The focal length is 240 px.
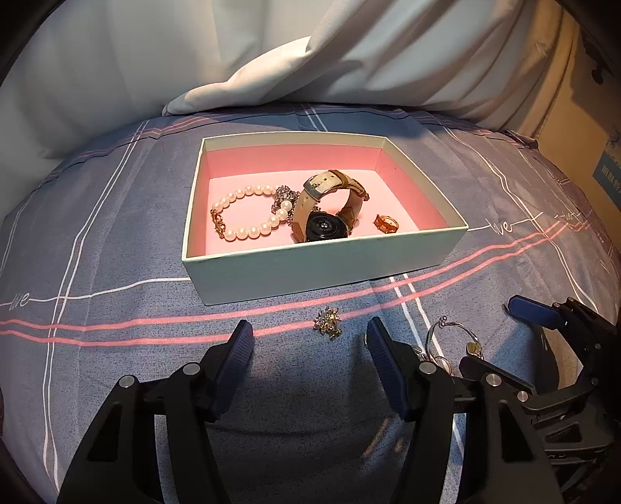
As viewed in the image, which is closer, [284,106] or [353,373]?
[353,373]

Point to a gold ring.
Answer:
(385, 224)

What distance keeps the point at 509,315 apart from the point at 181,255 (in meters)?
0.29

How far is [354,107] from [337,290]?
14.74 inches

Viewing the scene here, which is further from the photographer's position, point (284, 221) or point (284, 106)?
point (284, 106)

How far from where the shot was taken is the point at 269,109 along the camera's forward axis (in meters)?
0.34

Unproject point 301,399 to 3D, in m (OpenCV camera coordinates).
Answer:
(-0.005, 0.078, 0.119)

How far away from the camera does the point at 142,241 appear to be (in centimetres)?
17.2

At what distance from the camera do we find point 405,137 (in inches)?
13.06

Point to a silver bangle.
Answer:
[446, 337]

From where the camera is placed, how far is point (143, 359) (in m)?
0.12

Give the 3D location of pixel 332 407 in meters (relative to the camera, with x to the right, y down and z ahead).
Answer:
(0.013, 0.083, 0.117)

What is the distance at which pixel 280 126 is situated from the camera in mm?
308

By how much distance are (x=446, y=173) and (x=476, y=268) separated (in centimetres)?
16.5

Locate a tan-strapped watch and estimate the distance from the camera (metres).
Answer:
[326, 227], 0.190 metres

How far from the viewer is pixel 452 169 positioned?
11.40 inches

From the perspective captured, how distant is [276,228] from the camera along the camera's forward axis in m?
0.19

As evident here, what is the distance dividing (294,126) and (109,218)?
10.97 inches

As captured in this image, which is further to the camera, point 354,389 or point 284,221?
point 284,221

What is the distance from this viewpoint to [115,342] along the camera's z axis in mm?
119

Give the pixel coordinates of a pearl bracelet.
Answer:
[243,231]
